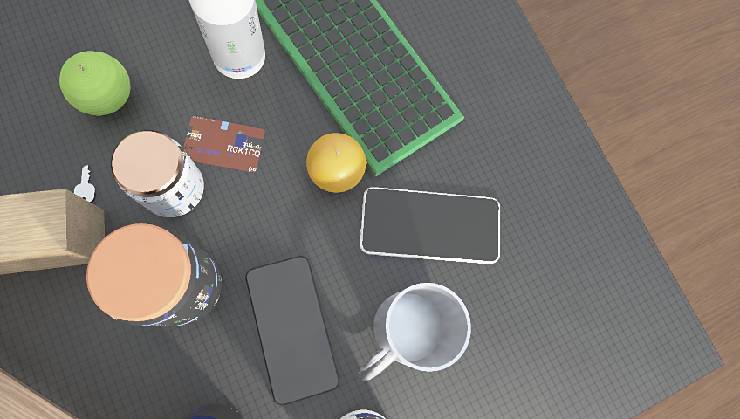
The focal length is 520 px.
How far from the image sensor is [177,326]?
0.549 metres

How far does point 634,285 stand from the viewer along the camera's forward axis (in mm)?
608

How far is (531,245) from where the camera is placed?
60.7 centimetres

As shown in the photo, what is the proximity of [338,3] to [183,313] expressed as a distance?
0.408m

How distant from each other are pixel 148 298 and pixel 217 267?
5.52 inches

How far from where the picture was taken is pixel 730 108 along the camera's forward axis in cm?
137.2

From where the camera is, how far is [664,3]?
56.21 inches

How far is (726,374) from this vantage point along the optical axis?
120.9 centimetres

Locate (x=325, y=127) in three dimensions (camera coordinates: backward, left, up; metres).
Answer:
(-0.615, 0.052, 0.097)

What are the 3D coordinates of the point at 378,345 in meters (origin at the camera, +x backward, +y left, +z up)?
(-0.565, -0.009, -0.148)

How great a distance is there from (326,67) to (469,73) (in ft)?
0.586

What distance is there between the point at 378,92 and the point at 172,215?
271 mm

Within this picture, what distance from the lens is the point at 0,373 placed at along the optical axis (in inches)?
20.33

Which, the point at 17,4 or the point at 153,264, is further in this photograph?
the point at 17,4

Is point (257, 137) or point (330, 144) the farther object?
point (257, 137)

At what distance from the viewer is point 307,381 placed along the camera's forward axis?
1.776ft

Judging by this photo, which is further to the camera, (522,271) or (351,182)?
(522,271)

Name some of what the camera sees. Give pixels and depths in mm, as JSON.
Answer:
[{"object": "card", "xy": [223, 144], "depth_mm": 598}, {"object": "key", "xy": [85, 187], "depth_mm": 569}, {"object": "phone", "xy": [291, 330], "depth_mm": 551}]
